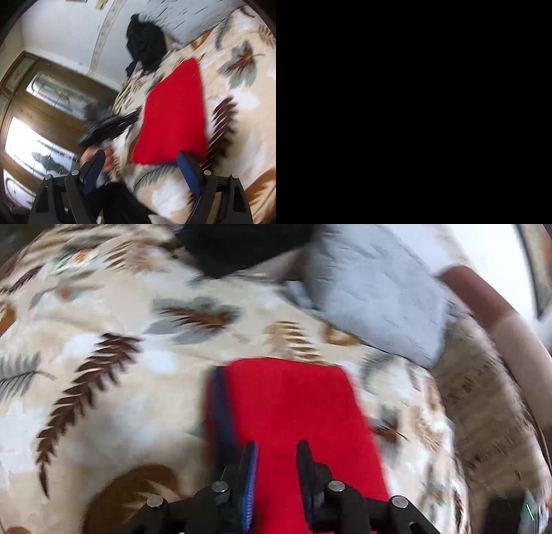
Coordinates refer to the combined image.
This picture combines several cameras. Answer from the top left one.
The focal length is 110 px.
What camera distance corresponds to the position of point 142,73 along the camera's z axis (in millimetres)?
660

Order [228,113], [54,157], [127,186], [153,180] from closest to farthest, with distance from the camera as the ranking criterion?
1. [228,113]
2. [153,180]
3. [127,186]
4. [54,157]

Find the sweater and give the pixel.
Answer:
(174, 113)

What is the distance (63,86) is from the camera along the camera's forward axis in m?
1.09

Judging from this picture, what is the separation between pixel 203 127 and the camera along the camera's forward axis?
166 millimetres

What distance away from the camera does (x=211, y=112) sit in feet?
0.60

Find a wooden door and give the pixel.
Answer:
(34, 110)

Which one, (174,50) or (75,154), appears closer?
(174,50)

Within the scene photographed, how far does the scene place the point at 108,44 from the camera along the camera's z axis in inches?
34.09

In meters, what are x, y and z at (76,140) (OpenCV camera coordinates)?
(-0.735, 0.225, 1.062)

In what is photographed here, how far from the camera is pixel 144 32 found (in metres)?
0.50

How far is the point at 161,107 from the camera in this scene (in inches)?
10.59

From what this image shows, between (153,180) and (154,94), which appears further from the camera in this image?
(154,94)

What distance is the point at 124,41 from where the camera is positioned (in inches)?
32.17

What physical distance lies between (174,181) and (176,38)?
50.7 centimetres

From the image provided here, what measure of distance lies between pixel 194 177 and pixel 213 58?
31.7 cm

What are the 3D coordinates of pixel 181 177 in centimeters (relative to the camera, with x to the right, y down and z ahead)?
(7.9, 10.8, 17.3)

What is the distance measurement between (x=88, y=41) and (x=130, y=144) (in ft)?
3.94

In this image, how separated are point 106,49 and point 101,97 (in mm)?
649
